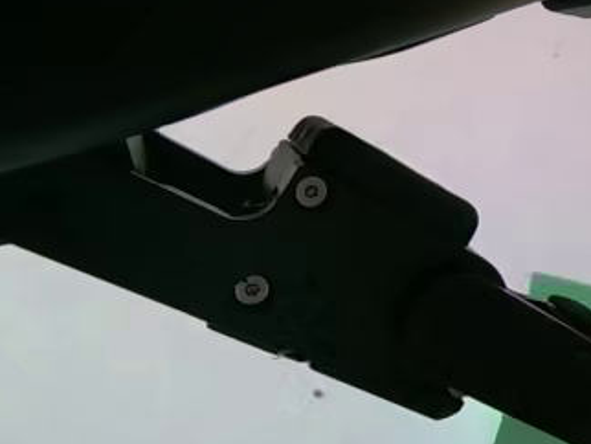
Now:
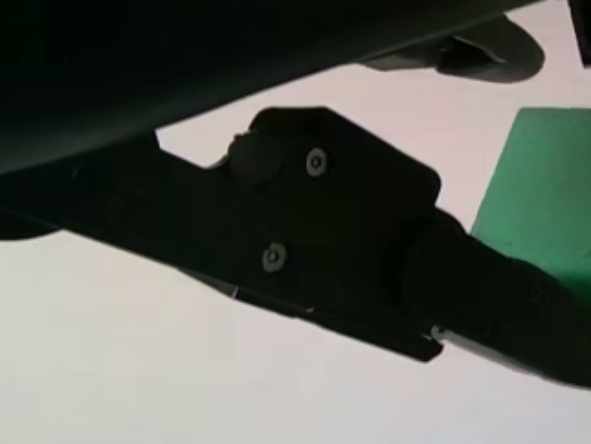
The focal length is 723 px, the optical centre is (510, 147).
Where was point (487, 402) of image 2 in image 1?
[583, 211]
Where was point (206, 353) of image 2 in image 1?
[367, 112]
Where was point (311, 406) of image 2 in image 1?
[441, 172]
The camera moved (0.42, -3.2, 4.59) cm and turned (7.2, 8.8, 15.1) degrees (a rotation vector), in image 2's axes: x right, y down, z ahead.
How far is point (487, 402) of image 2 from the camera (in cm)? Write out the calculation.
Same point in image 1: (583, 211)
Lens distortion: small
Without the rotation = (583, 211) rotated by (-7.2, -8.8, -15.1) degrees = (500, 296)
Parallax in y = 296 − 402 = -106 px
Pixels from centre = 296 − 147 = 149 px
Depth = (focal length × move down − pixels from centre × move ahead) ÷ parallax = (723 × (-3.2) − 149 × 4.59) ÷ (-106) = (-2313.6 − 683.91) ÷ (-106) = -2997.51 ÷ (-106) = 28.3 cm
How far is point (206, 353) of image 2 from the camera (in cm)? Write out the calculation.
Same point in image 1: (367, 112)
Lens distortion: small
Without the rotation = (367, 112) rotated by (-7.2, -8.8, -15.1) degrees = (255, 258)
Parallax in y = 258 − 353 = -95 px
Pixels from centre = 258 − 147 = 111 px
Depth = (focal length × move down − pixels from centre × move ahead) ÷ parallax = (723 × (-3.2) − 111 × 4.59) ÷ (-95) = (-2313.6 − 509.49) ÷ (-95) = -2823.09 ÷ (-95) = 29.7 cm
